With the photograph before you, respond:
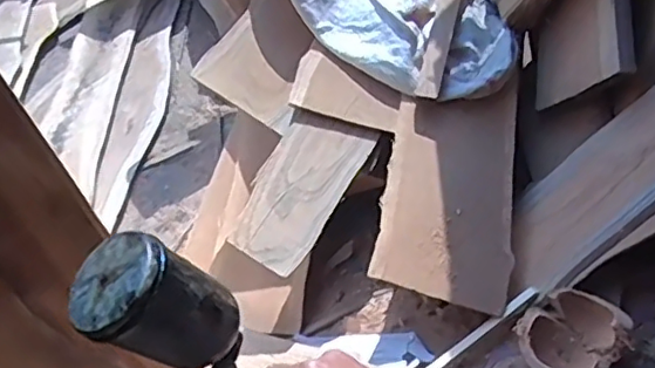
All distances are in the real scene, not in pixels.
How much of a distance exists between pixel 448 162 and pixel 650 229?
0.286 meters

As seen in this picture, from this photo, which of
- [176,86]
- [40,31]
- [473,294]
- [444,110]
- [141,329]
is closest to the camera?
[141,329]

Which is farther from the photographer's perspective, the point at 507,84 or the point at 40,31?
the point at 40,31

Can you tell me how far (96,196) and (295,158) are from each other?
0.453 m

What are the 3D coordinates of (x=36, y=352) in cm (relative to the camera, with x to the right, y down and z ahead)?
(-26.2, 15.2, 64.2)

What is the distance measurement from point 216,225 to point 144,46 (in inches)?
22.57

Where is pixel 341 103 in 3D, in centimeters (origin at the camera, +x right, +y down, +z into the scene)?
(2.1, -11.6, 97.1)

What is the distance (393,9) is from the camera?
3.275 feet

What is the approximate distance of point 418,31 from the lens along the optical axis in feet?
3.264

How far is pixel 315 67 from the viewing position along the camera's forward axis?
98.0 cm

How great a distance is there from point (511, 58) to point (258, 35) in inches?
14.96

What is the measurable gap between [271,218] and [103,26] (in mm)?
826

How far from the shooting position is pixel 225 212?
1.078m

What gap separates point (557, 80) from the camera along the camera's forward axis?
0.977 meters

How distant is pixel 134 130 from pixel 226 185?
31.9cm

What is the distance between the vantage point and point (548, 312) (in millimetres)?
861

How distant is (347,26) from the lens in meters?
1.001

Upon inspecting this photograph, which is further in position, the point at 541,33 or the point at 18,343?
the point at 541,33

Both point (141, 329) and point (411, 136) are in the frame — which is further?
point (411, 136)

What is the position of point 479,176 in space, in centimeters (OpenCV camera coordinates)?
(21.9, -1.1, 94.9)

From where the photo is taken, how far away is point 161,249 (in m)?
0.506

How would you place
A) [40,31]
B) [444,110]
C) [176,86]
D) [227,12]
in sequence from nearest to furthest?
[444,110], [227,12], [176,86], [40,31]

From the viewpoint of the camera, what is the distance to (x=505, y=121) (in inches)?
39.66
